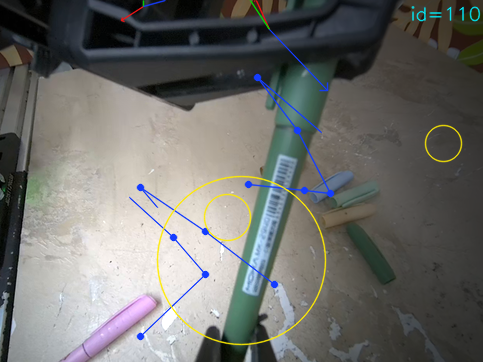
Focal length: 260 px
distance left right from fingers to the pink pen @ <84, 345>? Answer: 11 cm left
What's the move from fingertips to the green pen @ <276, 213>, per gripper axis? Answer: 1 cm right; 5 cm up; 0 cm forward
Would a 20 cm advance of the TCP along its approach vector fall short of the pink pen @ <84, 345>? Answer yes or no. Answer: no
